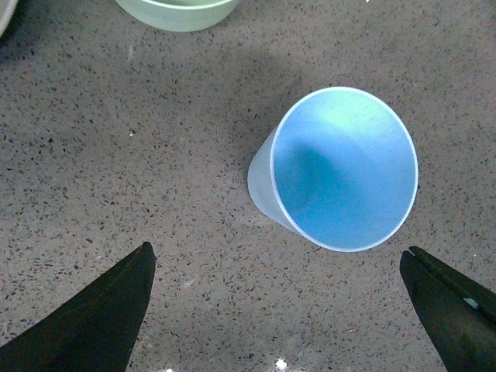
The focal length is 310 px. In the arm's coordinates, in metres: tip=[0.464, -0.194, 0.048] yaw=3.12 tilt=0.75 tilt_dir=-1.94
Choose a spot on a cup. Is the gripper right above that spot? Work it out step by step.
Cup: at (345, 193)
Where the gripper would land: (207, 249)
Gap right in the image ≈ 0.075 m
Gap up in the image ≈ 0.036 m
Image right, in the arm's axes = (cos(yaw), sin(yaw)) = (cos(3.12), sin(3.12)) = (-1.000, 0.022)
Image up, in the arm's axes = (-sin(yaw), cos(yaw)) = (-0.022, -1.000)
Move = gap right × image right + gap up × image up = 0.075 × (-1.000, 0.022) + 0.036 × (-0.022, -1.000) = (-0.076, -0.034) m
New position = tip + move = (0.464, -0.194) + (-0.076, -0.034) = (0.388, -0.228) m
Distance to move = √((-0.076)² + (-0.034)²) = 0.083 m
Lined up (within 0.02 m)? 0.083 ≥ 0.02, so no
